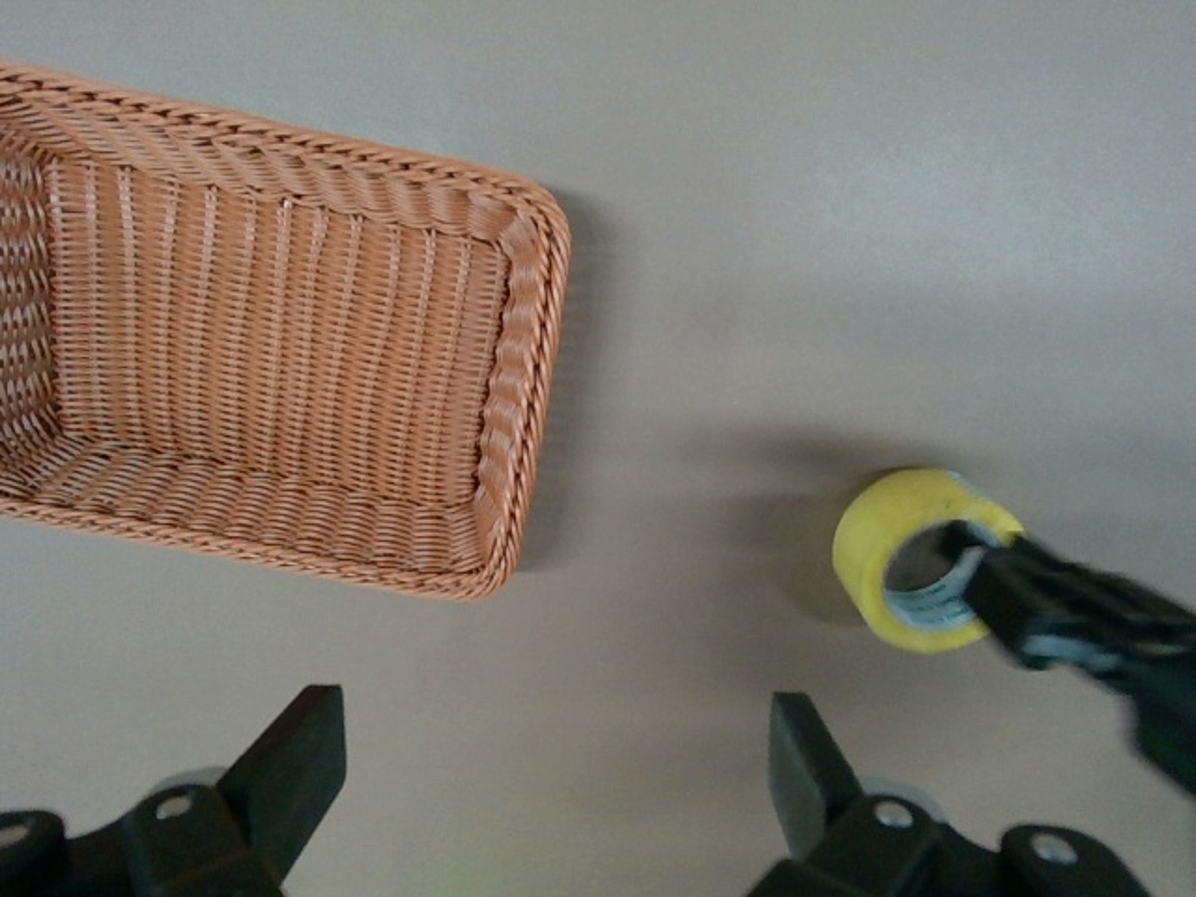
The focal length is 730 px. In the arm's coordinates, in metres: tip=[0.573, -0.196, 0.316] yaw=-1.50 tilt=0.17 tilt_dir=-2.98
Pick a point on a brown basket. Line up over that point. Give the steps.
Brown basket: pixel (281, 335)
Going straight down, the gripper lands at: (580, 429)
Error right in the image ≈ -0.183 m
Error up in the image ≈ 0.065 m
Image right, in the arm's axes = (cos(yaw), sin(yaw)) = (cos(-1.50), sin(-1.50)) = (0.071, -0.997)
Image up, in the arm's axes = (-sin(yaw), cos(yaw)) = (0.997, 0.071)
Move = error right * image right + error up * image up = -0.183 * (0.071, -0.997) + 0.065 * (0.997, 0.071) = (0.052, 0.187) m
Target = tip + move = (0.573, -0.196) + (0.052, 0.187) = (0.625, -0.009) m
Length of the move = sqrt(0.052^2 + 0.187^2) = 0.194 m
Lined up to begin with (within 0.02 m)? 0.194 >= 0.02, so no
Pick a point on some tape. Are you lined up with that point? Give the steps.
Tape: pixel (920, 617)
Going straight down, the gripper lands at: (580, 429)
Error right in the image ≈ 0.219 m
Error up in the image ≈ -0.121 m
Image right, in the arm's axes = (cos(yaw), sin(yaw)) = (cos(-1.50), sin(-1.50)) = (0.071, -0.997)
Image up, in the arm's axes = (-sin(yaw), cos(yaw)) = (0.997, 0.071)
Move = error right * image right + error up * image up = 0.219 * (0.071, -0.997) + (-0.121) * (0.997, 0.071) = (-0.105, -0.227) m
Target = tip + move = (0.573, -0.196) + (-0.105, -0.227) = (0.468, -0.423) m
Length of the move = sqrt((-0.105)^2 + (-0.227)^2) = 0.250 m
Lined up (within 0.02 m)? 0.250 >= 0.02, so no
